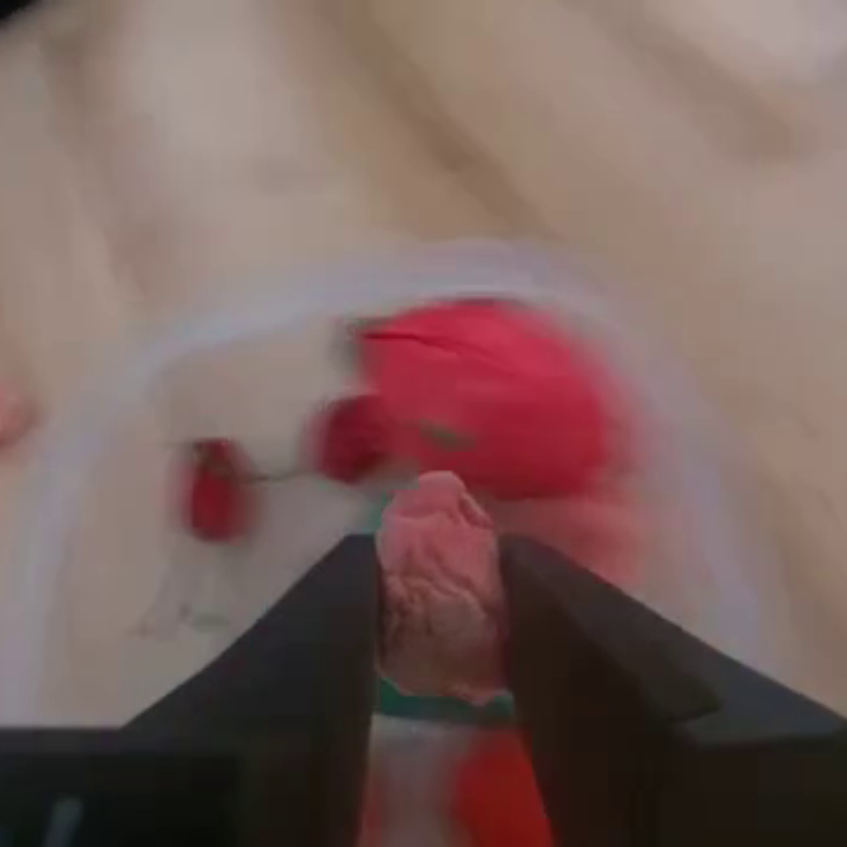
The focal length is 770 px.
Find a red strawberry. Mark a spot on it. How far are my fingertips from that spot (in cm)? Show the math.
Where the fingertips would meet: pixel (450, 558), depth ≈ 10.9 cm
Red strawberry: pixel (217, 504), depth ≈ 21.9 cm
Forward = object depth - fingertip depth = 21.9 - 10.9 = 11.0 cm
Right of the fingertips ≈ -5.6 cm
Down from the fingertips ≈ 0.3 cm
Total distance = √(forward² + right² + down²) = √(11.0² + (-5.6)² + 0.3²) = 12.3 cm
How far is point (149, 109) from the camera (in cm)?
34.0
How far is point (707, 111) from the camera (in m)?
0.253
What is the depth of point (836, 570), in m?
0.181
